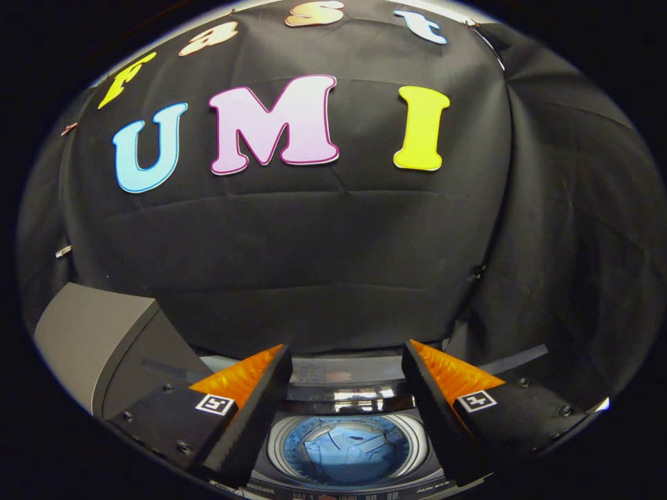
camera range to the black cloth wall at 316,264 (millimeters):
693
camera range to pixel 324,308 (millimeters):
782
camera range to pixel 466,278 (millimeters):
761
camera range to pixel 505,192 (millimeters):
582
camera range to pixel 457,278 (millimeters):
757
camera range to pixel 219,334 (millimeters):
819
